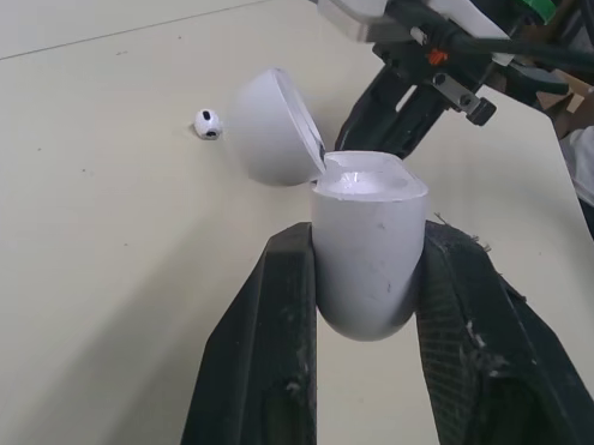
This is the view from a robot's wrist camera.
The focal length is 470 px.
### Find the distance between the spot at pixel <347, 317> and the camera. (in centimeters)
Somewhere near 8.2 cm.

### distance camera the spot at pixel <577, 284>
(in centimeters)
It's about 29.3 cm away.

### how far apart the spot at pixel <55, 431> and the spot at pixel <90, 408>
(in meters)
The distance is about 0.010 m.

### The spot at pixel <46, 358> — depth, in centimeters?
It's roughly 15.1 cm from the lens.

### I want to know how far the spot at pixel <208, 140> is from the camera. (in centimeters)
27.1 cm from the camera.

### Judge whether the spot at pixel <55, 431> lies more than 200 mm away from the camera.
no

